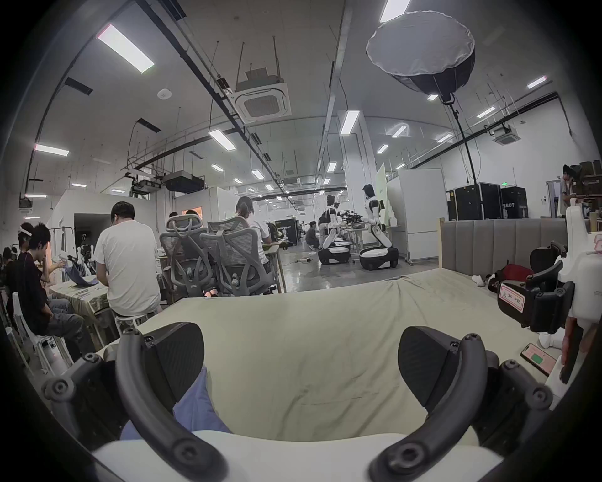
(1) Depth of point (228, 329) from the viewer? A rough figure will do.
Solution: 0.7 metres
(2) Depth of point (308, 292) from the viewer? A rough figure will do.
Solution: 1.1 metres
(3) Depth of point (256, 253) from the viewer? A rough figure will do.
Solution: 1.4 metres
(4) Depth of point (389, 232) from the viewer? A rough figure will do.
Solution: 3.7 metres
(5) Depth of point (356, 361) from the viewer? A rough figure will do.
Solution: 0.4 metres
(6) Depth of point (218, 103) from the viewer? A rough figure will do.
Solution: 2.6 metres
(7) So how far away from us is point (435, 207) in this picture? A rough figure will do.
Solution: 2.8 metres
